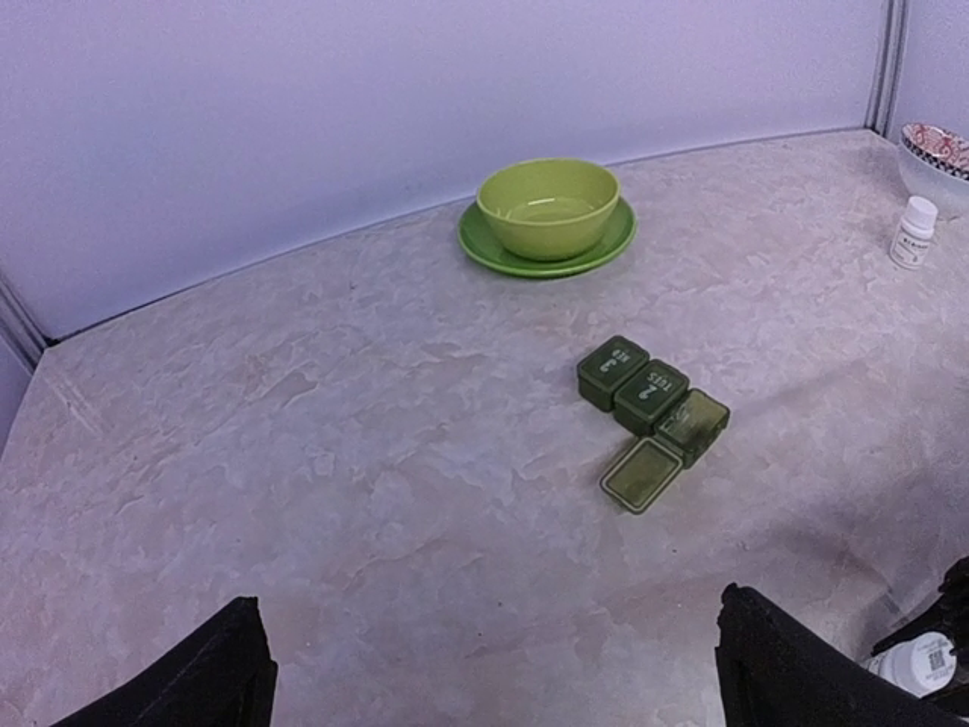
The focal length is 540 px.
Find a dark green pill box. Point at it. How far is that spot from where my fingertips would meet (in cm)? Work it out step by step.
Where the fingertips would meet: pixel (492, 628), depth ~ 9.4 cm
Dark green pill box: pixel (616, 359), depth ~ 30.7 cm
Ahead = object depth - fingertip depth = 30.7 - 9.4 = 21.3 cm
Right of the fingertips ~ 7.5 cm
Down from the fingertips ~ -5.3 cm
Distance = sqrt(ahead**2 + right**2 + down**2) = sqrt(21.3**2 + 7.5**2 + (-5.3)**2) = 23.2 cm
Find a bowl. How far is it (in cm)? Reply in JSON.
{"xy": [924, 155], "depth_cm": 37.0}
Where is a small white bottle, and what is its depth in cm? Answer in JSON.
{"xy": [916, 227], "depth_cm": 33.7}
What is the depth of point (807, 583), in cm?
21.7
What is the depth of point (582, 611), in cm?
23.2
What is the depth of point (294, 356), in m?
0.39
